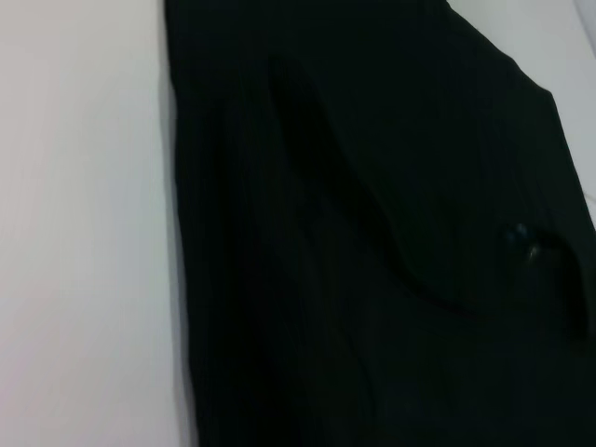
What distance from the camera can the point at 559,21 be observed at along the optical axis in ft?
2.770

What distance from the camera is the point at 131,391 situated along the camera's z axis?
17.2cm

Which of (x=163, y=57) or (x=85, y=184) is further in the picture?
(x=163, y=57)

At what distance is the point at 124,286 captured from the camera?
18.3 centimetres

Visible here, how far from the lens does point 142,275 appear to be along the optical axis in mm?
189

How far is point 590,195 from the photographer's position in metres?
0.618

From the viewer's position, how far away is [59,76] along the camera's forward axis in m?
0.195

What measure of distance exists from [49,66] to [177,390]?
0.117 meters

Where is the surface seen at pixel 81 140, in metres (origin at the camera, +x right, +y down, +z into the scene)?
(-0.071, -0.029, 0.192)

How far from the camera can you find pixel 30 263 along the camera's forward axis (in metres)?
0.165

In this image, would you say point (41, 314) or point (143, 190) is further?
point (143, 190)

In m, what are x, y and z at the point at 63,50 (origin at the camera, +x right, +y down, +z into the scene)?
(-0.080, -0.062, 0.200)

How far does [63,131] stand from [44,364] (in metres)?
0.076

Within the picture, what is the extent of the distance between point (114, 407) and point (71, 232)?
55 millimetres

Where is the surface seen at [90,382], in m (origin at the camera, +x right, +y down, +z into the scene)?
(-0.058, 0.045, 0.164)

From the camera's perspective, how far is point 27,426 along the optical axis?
0.148 meters

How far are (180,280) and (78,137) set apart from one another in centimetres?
5.9

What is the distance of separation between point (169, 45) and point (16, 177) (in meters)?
0.097

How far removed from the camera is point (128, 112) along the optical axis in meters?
0.211

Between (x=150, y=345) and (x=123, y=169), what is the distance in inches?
2.47
